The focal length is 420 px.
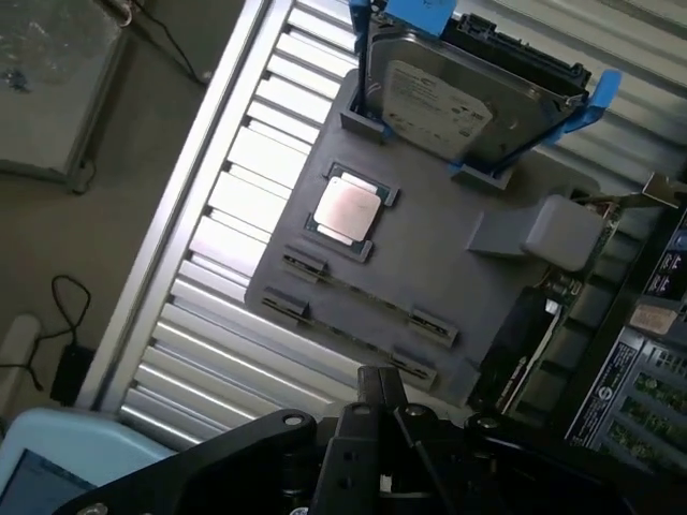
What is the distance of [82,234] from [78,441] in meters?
1.08

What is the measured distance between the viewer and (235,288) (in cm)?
35.2

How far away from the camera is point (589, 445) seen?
12.57 inches

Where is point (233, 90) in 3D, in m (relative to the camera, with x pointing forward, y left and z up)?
(0.347, 0.090, 0.142)

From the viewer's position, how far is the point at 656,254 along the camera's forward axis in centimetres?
31.2

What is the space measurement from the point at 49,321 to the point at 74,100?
2.107 ft

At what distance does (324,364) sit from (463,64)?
0.25m

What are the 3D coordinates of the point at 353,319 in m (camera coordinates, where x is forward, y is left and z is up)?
(0.339, -0.009, -0.045)

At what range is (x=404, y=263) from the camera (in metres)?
0.33

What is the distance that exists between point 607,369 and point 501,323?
0.08 meters

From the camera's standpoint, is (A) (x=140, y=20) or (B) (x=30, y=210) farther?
(B) (x=30, y=210)

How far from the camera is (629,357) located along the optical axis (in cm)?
31.6

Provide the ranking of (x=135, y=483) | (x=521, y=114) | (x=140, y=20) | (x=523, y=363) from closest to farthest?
(x=135, y=483) < (x=521, y=114) < (x=523, y=363) < (x=140, y=20)

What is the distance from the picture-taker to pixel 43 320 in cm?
124.4

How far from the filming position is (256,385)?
0.36 meters

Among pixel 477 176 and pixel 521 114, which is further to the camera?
pixel 477 176

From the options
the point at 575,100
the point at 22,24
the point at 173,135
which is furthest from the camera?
the point at 173,135

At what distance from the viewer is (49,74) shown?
101.7 centimetres

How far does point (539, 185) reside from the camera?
0.33 metres

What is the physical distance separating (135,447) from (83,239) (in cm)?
110.4

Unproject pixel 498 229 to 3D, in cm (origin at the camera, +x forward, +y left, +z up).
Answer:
(27.8, -10.3, 2.2)

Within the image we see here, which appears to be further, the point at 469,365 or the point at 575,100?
the point at 469,365

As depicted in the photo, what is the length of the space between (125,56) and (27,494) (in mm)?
1210
